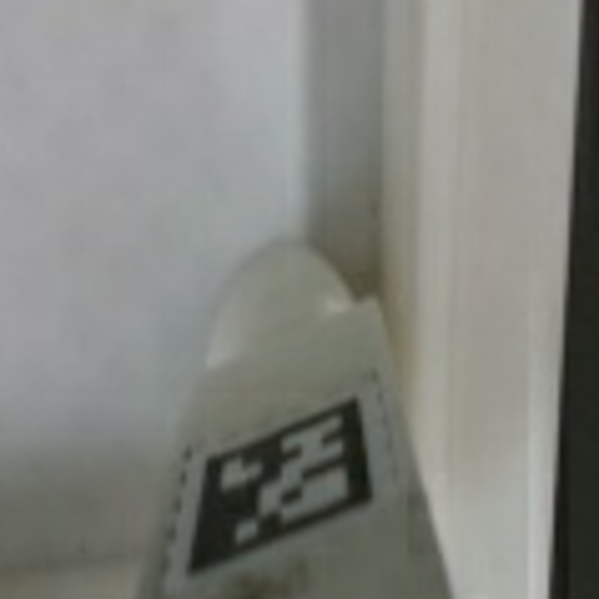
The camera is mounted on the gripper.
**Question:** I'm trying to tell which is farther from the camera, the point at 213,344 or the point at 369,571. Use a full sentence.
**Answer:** Out of the point at 213,344 and the point at 369,571, the one further from the camera is the point at 213,344.

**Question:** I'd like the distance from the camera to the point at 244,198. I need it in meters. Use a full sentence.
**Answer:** The z-distance from the camera to the point at 244,198 is 0.157 m.

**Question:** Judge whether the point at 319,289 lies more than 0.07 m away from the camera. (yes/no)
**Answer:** yes

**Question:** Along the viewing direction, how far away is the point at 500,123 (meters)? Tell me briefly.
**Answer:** The point at 500,123 is at a depth of 0.133 m.

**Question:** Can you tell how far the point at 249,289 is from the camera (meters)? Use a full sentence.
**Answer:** The camera sees the point at 249,289 at a depth of 0.153 m.

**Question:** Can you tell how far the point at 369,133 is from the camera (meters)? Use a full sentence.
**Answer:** The estimated depth of the point at 369,133 from the camera is 0.159 m.

